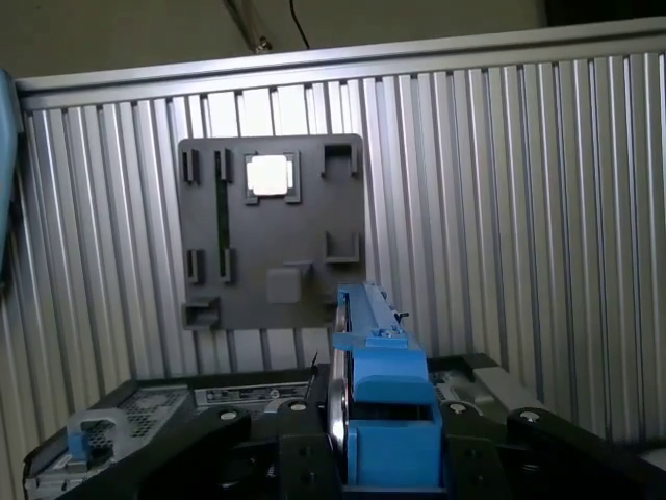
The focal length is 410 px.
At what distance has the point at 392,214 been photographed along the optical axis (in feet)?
1.572

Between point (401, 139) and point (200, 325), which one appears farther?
point (401, 139)

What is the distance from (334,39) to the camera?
49.98 inches

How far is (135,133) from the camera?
477 millimetres

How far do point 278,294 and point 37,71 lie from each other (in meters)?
1.448

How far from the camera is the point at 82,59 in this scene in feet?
4.233

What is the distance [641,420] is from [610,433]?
1.56 inches

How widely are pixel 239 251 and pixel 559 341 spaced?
0.387 m

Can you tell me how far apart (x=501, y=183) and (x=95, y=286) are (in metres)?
0.487

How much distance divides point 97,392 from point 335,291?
306 millimetres

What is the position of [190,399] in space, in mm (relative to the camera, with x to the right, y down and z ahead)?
(-156, 158, 451)

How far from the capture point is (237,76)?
1.571 ft

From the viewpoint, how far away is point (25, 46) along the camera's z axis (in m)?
1.293

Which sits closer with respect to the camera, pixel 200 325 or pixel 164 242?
pixel 200 325

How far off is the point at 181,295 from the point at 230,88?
0.806ft

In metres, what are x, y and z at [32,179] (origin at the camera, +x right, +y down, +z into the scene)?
(-0.349, -0.088, 0.474)

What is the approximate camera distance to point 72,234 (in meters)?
0.475

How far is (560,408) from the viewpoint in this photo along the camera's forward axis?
0.487 m

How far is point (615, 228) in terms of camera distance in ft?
1.569

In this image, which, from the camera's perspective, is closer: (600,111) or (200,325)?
(200,325)

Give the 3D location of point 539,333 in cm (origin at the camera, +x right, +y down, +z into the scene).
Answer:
(24.4, 9.2, 48.2)
